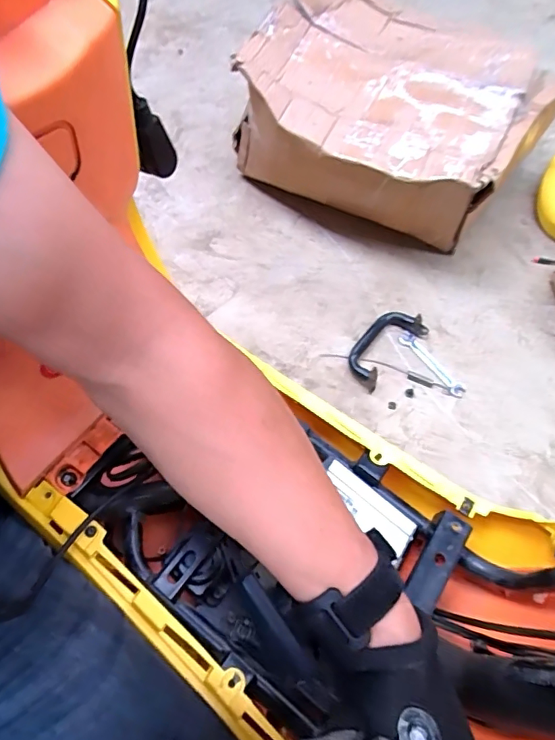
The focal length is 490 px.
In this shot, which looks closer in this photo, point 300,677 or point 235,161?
point 300,677

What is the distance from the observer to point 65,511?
41.1 cm

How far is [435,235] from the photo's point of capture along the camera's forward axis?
2.708 feet

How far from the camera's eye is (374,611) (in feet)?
0.883

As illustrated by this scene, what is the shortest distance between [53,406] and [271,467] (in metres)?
0.252

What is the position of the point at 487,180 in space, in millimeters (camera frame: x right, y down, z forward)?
(298, -270, 689)

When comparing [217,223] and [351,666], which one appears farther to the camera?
[217,223]

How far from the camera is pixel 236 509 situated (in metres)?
0.263

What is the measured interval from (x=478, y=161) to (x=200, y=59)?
2.390 feet

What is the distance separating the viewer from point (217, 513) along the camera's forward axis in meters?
0.271

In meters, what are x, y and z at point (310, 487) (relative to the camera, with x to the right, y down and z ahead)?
(0.018, 0.064, 0.273)

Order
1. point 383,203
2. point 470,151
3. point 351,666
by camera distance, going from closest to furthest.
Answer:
point 351,666 < point 470,151 < point 383,203

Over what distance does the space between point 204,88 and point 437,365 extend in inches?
30.68

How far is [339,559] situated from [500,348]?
62.9cm

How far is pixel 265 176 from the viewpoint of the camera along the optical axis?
89.4 centimetres

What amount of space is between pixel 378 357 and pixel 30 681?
60.4cm

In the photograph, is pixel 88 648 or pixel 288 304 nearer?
pixel 88 648

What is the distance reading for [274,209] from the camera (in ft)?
2.996

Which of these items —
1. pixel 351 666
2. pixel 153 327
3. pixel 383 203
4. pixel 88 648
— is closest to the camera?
pixel 153 327

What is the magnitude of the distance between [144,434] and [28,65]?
202mm

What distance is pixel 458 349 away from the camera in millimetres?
782

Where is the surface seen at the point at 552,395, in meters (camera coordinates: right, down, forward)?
(0.420, 0.037, 0.754)

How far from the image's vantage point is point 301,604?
282mm
